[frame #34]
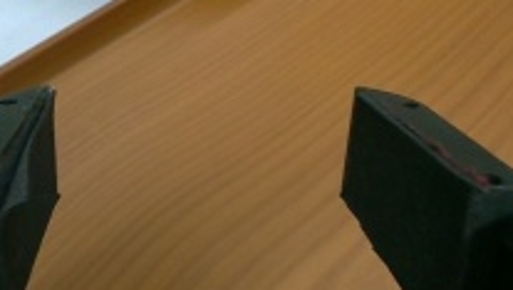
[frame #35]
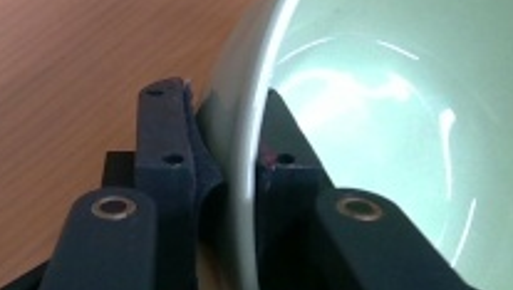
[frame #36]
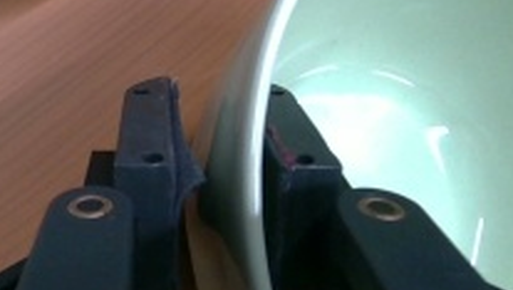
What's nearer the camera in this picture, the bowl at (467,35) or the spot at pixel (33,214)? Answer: spot at pixel (33,214)
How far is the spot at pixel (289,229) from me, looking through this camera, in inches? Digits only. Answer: 3.1
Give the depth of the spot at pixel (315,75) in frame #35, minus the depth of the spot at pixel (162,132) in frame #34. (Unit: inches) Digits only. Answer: -0.9
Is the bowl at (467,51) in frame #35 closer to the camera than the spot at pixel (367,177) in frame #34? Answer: No
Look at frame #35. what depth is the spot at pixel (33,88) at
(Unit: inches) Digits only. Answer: 4.6
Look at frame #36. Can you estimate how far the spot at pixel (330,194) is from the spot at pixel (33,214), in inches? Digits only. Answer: 2.8
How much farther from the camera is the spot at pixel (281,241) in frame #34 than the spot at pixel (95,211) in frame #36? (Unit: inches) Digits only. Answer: 4.1
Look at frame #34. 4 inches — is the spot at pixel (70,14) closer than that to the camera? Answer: No
